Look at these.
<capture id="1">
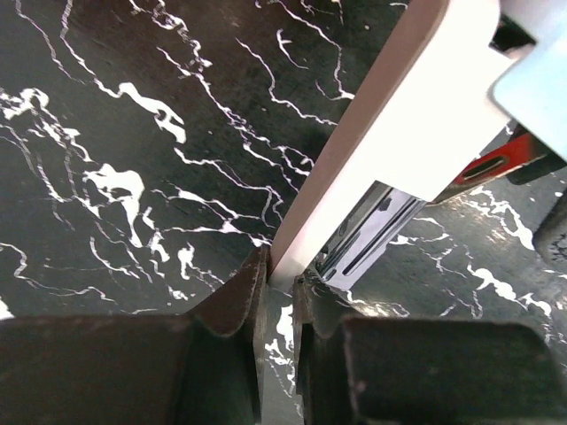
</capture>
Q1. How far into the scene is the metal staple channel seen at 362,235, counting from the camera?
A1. 11.8 centimetres

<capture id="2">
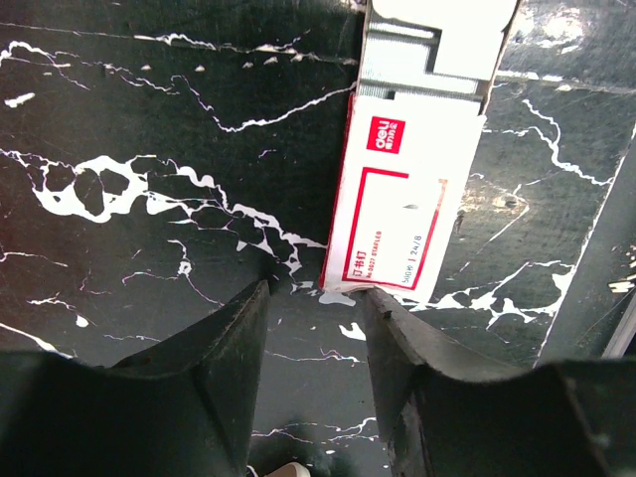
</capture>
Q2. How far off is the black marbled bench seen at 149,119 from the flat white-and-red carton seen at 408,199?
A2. 8.9 centimetres

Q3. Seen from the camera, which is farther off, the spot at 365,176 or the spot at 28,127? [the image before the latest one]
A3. the spot at 28,127

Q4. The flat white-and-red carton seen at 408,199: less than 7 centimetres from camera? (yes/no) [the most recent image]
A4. no

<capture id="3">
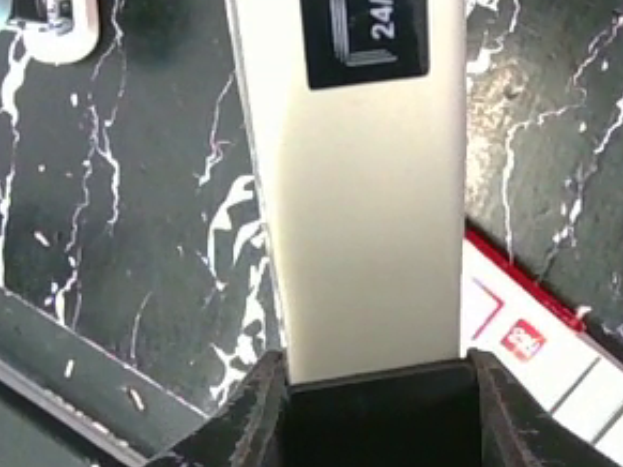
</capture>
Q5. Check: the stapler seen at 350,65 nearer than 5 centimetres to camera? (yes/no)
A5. no

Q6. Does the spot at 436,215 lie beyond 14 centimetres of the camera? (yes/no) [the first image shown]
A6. yes

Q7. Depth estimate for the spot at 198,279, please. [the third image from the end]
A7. 22.4 centimetres

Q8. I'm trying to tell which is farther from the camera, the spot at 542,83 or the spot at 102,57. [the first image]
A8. the spot at 102,57

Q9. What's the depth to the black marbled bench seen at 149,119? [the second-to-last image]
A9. 12.8 centimetres

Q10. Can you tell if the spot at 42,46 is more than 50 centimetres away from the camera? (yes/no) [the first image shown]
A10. no

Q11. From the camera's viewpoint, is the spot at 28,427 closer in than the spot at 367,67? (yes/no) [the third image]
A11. no

